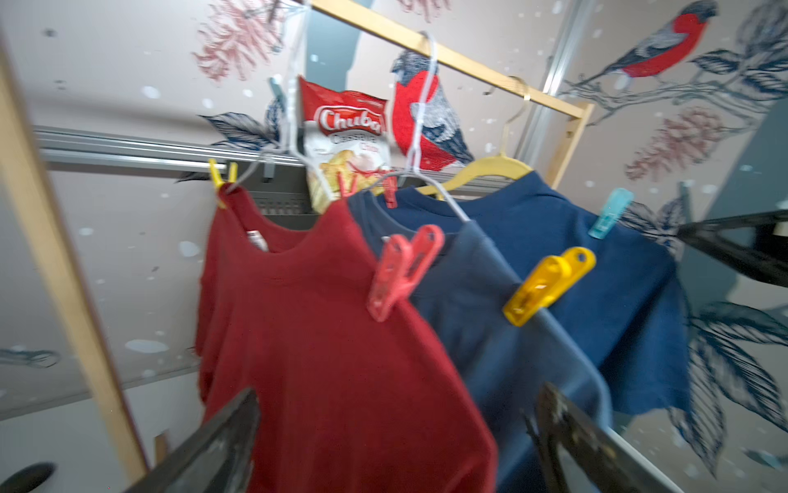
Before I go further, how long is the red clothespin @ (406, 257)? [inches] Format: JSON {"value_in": 2.1}
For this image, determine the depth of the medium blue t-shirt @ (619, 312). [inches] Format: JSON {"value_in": 12.6}
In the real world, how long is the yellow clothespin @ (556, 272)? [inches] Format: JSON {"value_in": 2.2}
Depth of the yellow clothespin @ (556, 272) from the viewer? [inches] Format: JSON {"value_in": 5.4}
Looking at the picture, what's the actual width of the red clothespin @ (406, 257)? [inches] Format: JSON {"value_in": 0.9}
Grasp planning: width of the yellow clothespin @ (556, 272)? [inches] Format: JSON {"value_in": 0.8}
